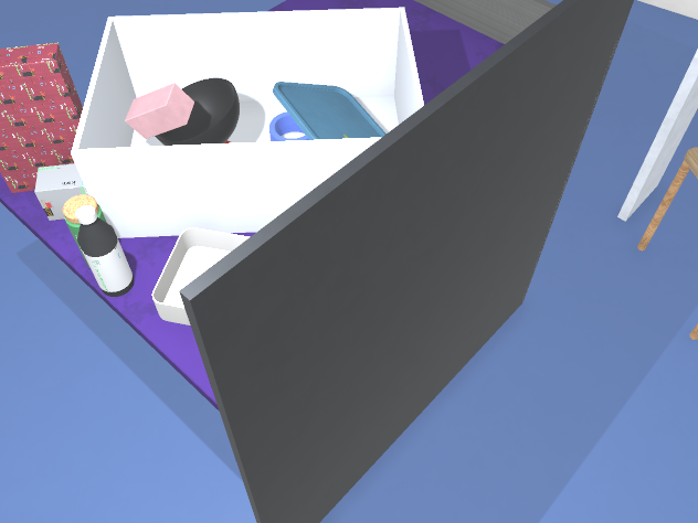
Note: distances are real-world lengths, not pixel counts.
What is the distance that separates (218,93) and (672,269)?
1758 millimetres

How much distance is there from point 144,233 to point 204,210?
5.39 inches

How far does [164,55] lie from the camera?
143.2cm

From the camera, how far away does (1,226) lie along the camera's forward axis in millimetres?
2490

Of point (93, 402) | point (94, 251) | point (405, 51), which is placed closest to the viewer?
point (94, 251)

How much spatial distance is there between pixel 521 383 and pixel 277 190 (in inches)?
48.05

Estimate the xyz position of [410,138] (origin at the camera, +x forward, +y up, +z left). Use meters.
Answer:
(0.986, 0.179, -0.089)

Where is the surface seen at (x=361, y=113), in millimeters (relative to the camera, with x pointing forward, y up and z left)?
(1451, 318, -27)

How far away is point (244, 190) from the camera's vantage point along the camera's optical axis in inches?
47.74

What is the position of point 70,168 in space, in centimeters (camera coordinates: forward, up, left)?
(129.3, 17.8, 53.3)

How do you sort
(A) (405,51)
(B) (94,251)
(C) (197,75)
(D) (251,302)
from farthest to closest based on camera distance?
(C) (197,75)
(A) (405,51)
(B) (94,251)
(D) (251,302)

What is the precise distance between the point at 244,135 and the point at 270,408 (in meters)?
0.62

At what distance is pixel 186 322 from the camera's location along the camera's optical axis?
1169 millimetres

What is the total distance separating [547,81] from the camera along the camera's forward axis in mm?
1285

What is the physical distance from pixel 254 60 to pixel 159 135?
0.27m

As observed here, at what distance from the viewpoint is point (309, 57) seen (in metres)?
1.46

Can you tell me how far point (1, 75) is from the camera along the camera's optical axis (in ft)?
3.80

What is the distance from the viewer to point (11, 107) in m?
1.21

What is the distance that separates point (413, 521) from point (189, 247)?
104.8cm

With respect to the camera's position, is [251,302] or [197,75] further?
[197,75]

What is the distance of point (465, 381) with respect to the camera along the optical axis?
2.11m

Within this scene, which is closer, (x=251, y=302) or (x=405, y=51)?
(x=251, y=302)
